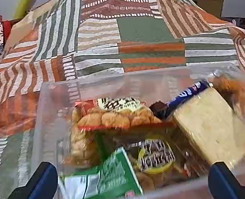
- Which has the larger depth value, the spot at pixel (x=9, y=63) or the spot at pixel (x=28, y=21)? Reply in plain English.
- The spot at pixel (x=28, y=21) is deeper.
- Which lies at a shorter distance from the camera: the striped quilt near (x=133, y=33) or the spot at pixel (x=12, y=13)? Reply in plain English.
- It looks like the striped quilt near (x=133, y=33) is nearer.
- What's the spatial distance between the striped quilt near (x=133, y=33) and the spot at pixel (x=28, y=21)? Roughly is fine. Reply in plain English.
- Looks like 475 mm.
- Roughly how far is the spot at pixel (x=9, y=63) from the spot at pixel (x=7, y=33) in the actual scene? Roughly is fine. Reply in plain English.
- ~457 mm
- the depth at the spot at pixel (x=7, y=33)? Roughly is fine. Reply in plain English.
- 789 mm, roughly.
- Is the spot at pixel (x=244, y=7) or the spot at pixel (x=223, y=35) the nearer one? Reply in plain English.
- The spot at pixel (x=223, y=35) is closest.
